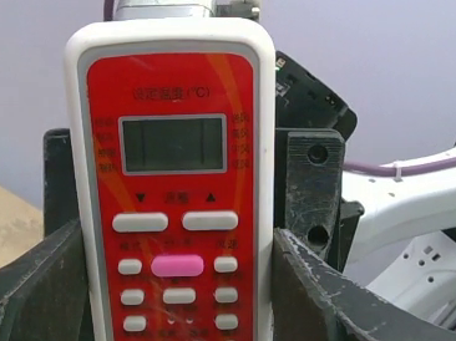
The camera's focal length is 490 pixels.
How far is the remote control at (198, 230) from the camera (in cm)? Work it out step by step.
Physical span: about 5.0 cm
Edges: (85, 230), (272, 230)
Span in pixels = 272 - 85 = 187 px
Distance from the camera = focal length * physical span / span in pixels = 490 * 5.0 / 187 = 13.1 cm
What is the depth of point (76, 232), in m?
0.132
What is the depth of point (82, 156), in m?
0.125
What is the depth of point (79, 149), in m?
0.125
